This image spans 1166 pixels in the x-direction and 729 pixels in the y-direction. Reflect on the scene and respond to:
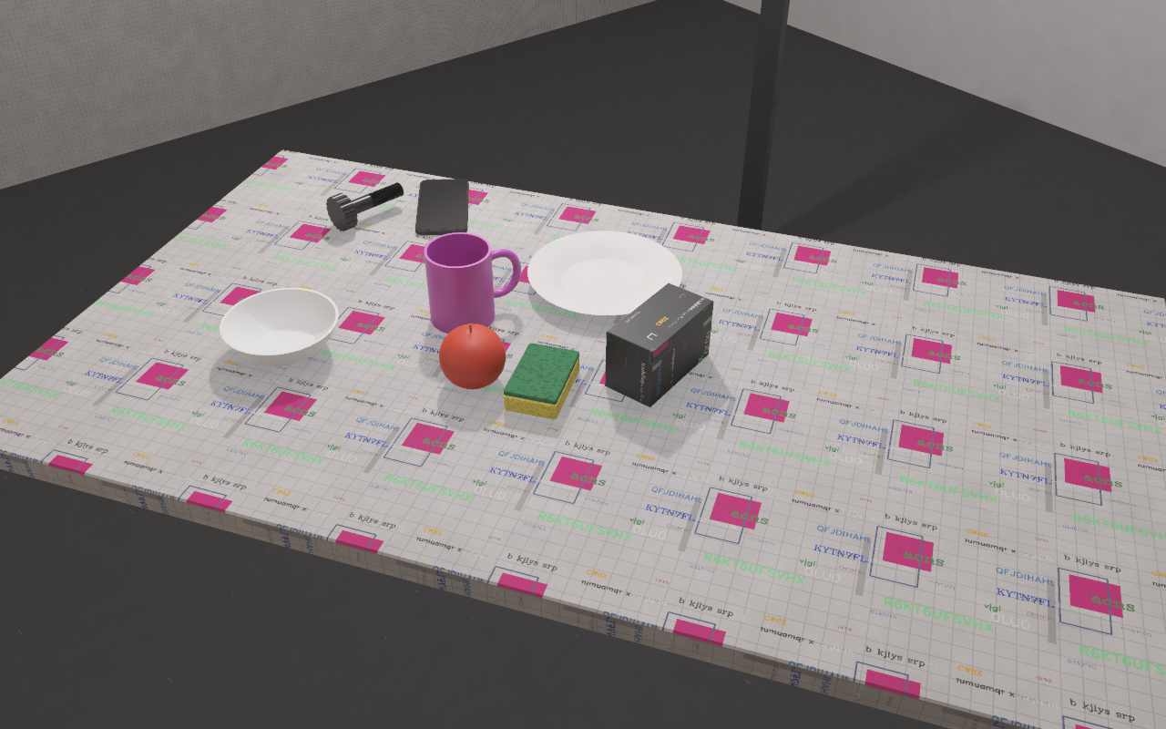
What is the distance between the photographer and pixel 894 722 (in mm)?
1857

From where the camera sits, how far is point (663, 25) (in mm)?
4530

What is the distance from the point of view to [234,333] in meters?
1.186

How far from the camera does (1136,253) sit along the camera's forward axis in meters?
3.089

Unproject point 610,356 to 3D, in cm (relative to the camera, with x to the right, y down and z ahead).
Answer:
(3.0, -0.8, 112.0)

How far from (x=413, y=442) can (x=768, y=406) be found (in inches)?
14.81

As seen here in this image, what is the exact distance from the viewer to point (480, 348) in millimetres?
1105

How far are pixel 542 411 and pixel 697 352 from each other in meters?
0.192

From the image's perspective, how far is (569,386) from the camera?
113.8 centimetres

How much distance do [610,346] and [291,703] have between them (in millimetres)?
1131

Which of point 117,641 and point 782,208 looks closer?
point 117,641

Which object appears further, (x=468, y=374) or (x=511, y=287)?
(x=511, y=287)

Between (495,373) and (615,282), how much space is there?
253mm

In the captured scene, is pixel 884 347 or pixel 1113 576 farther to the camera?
pixel 884 347

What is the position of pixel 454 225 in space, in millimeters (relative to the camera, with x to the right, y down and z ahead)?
(-172, -185, 1404)

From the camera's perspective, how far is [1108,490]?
3.375 feet

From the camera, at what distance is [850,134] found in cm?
370.2
